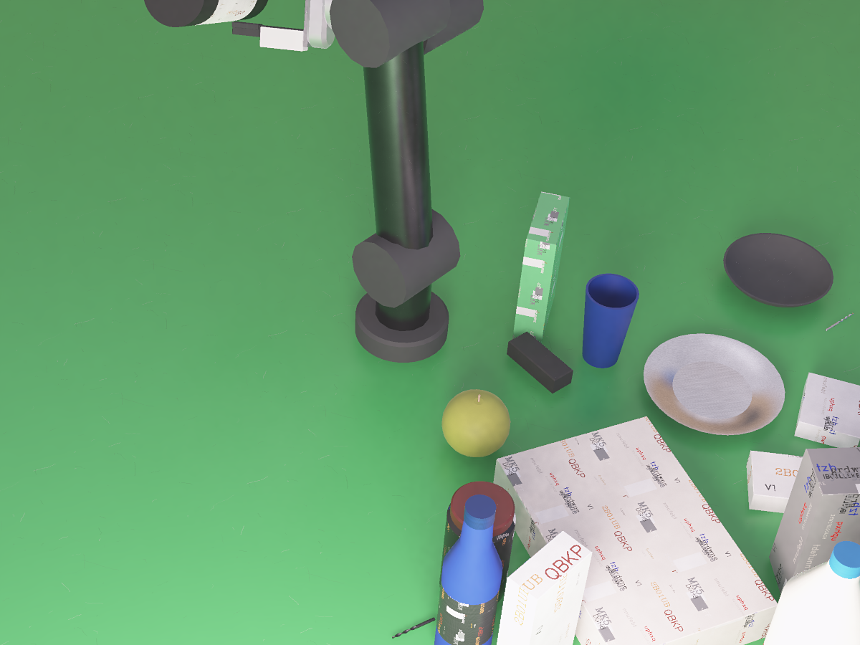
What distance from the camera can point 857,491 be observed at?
1.598m

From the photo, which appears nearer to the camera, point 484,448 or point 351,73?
point 484,448

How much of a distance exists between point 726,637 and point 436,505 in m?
0.359

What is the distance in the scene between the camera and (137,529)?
173.8 cm

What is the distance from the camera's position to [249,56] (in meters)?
2.421

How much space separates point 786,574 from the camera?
1.706 meters

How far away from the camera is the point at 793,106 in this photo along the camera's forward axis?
7.921 ft

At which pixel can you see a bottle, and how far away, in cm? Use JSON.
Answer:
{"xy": [470, 580], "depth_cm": 153.0}

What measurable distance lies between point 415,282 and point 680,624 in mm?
518

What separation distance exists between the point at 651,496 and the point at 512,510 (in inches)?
8.37

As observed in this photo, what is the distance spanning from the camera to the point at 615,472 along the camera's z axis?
1766mm

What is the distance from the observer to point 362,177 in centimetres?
222.0

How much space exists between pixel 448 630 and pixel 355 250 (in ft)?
1.675

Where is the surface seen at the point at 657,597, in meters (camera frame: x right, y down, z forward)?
(0.240, 0.290, 1.642)

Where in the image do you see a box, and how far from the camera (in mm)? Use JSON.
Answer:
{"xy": [541, 265], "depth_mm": 1902}

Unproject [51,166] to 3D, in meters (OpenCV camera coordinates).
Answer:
(-0.533, -0.220, 2.194)

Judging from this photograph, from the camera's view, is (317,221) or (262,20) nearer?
(317,221)

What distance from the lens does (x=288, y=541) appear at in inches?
68.44

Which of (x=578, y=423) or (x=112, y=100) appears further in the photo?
(x=112, y=100)
